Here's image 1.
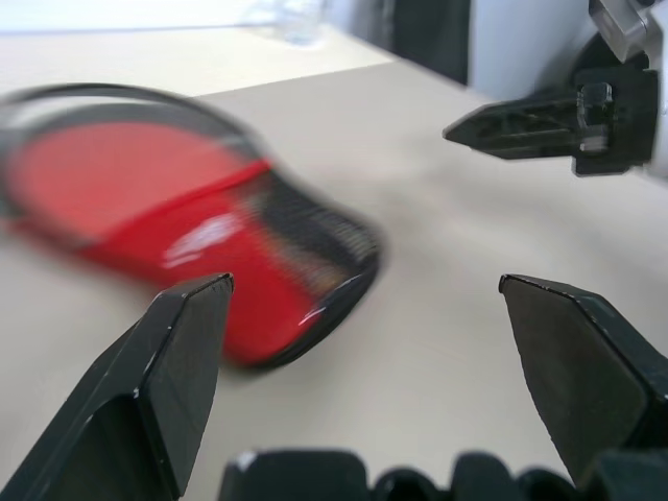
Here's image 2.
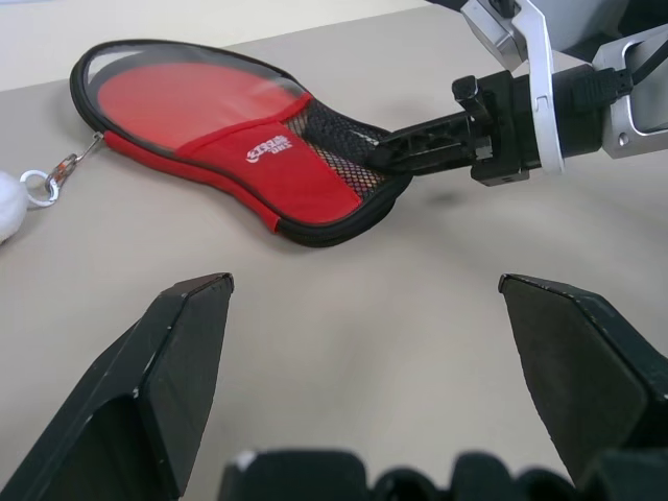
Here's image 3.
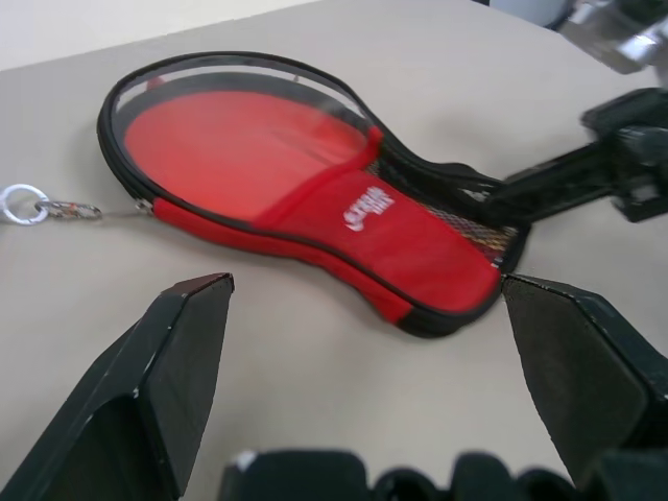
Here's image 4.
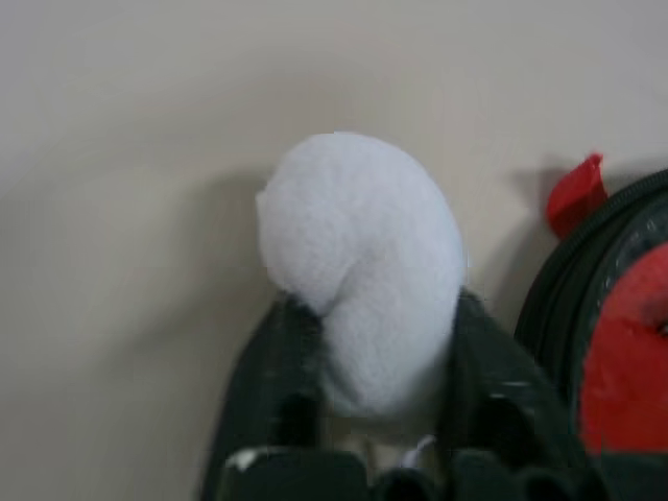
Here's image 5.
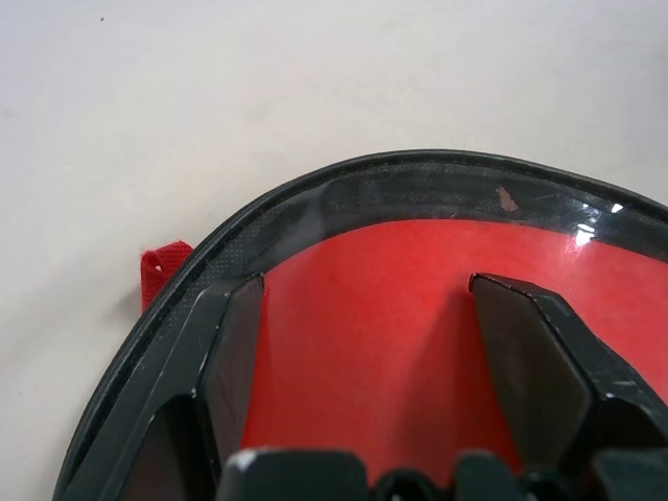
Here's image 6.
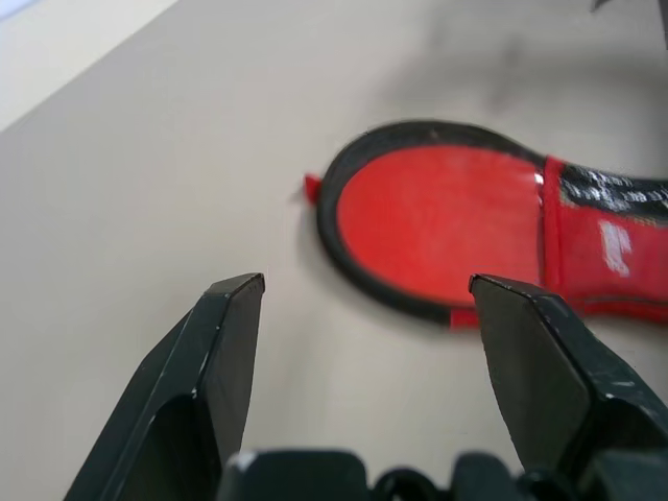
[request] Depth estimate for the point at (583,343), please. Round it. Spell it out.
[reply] seven centimetres
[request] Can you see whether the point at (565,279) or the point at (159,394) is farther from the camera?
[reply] the point at (565,279)
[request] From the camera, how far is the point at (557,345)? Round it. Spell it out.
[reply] seven centimetres
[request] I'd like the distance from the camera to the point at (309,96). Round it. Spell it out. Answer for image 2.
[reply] thirty-three centimetres
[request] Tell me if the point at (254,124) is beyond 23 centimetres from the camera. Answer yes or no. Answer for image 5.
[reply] no
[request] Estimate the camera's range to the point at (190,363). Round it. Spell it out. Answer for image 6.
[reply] six centimetres
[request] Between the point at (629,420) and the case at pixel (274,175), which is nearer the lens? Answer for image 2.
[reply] the point at (629,420)
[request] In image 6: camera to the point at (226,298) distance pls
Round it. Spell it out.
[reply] eight centimetres
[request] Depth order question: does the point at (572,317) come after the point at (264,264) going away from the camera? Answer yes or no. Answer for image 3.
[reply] no
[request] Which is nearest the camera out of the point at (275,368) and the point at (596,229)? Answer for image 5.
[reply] the point at (275,368)
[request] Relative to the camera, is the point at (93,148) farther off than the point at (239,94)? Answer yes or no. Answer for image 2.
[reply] no
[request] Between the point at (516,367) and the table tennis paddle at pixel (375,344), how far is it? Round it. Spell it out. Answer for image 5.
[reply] three centimetres
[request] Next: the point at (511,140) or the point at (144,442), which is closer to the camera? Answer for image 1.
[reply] the point at (144,442)
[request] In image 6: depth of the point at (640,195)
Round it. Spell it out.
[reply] twenty-six centimetres
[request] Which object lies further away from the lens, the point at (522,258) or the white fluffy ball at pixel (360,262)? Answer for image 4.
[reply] the point at (522,258)
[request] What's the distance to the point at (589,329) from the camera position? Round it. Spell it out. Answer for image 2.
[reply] seven centimetres
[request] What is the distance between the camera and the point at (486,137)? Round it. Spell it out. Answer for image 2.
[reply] twenty-three centimetres
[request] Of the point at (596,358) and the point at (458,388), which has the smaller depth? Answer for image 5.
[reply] the point at (596,358)
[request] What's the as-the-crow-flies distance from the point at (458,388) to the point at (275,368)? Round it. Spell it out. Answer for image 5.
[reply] four centimetres
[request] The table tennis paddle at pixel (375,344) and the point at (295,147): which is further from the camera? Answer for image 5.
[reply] the point at (295,147)
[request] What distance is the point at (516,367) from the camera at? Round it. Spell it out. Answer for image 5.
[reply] eight centimetres
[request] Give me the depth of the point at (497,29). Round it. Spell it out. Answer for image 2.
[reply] twenty-three centimetres
